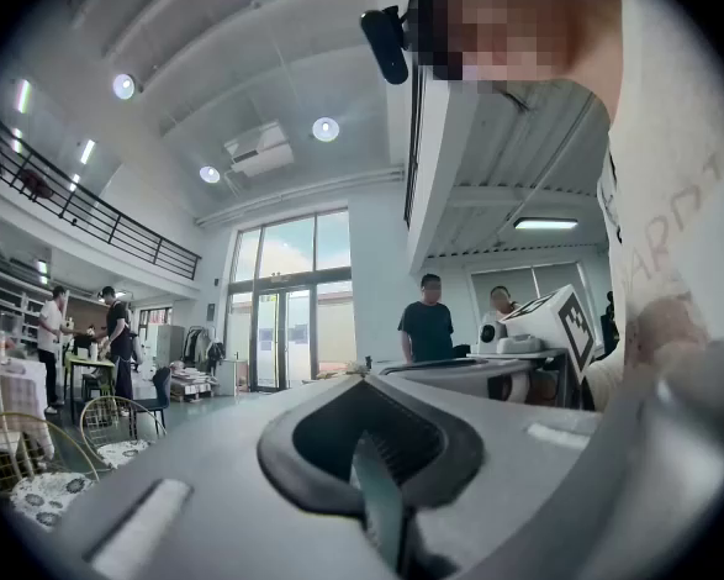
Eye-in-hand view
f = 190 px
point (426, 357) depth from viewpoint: 1.61 metres.
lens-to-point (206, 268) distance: 4.29 metres.
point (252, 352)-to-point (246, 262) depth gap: 0.68 metres.
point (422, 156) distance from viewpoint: 1.49 metres.
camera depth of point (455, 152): 1.06 metres.
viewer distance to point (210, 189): 4.17 metres.
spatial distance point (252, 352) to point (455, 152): 4.83 metres.
